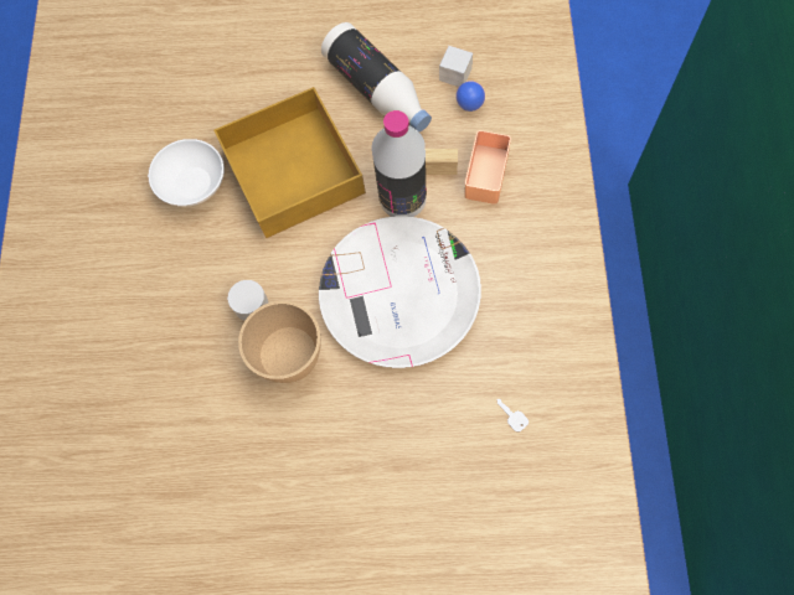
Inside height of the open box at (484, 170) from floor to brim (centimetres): 3.7
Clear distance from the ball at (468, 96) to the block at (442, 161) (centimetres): 7.8
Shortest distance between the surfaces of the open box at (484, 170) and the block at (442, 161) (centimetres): 1.7
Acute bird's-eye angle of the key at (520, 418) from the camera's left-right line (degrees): 49
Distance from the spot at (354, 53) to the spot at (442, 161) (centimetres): 20.7
